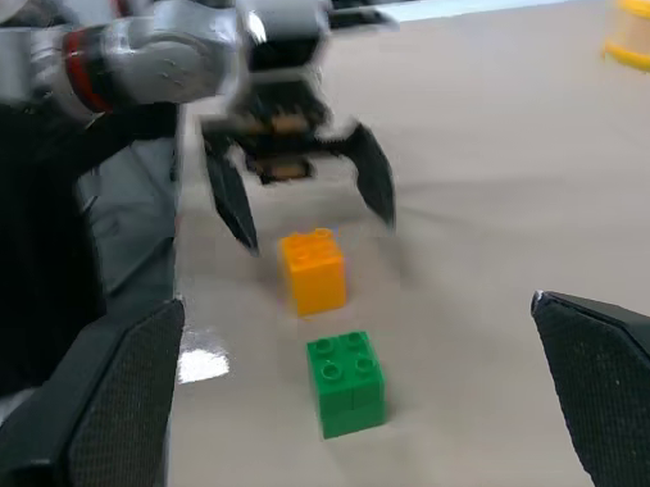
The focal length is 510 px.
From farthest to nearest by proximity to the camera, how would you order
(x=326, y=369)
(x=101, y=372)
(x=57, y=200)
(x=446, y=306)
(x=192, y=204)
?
(x=57, y=200) > (x=192, y=204) > (x=446, y=306) > (x=326, y=369) > (x=101, y=372)

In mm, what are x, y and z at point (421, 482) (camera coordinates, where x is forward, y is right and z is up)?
(215, 41, -102)

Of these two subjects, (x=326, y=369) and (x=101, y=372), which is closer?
(x=101, y=372)

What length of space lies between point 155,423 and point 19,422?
0.025 metres

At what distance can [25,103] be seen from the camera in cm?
34.5

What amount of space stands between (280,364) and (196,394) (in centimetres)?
4.6

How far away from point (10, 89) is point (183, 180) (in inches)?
5.53

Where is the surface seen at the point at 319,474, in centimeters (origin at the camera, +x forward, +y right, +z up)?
(22.1, -0.2, -10.2)

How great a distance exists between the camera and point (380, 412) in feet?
0.767

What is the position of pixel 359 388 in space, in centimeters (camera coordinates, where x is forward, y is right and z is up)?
(22.4, 1.5, -6.4)

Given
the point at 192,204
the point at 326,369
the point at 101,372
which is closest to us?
the point at 101,372

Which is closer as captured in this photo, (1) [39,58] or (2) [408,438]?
(2) [408,438]

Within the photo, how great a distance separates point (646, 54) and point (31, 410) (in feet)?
2.236

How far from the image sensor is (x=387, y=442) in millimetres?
231

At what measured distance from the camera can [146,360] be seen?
0.079 m

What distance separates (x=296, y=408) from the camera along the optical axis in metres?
0.250

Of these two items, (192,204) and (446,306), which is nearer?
(446,306)

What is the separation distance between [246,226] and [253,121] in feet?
0.213

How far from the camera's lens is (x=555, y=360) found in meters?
0.094

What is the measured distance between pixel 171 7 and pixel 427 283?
0.240 metres

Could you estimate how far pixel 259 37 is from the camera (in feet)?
0.844

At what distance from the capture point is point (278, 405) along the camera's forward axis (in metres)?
0.252

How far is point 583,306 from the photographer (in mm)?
88
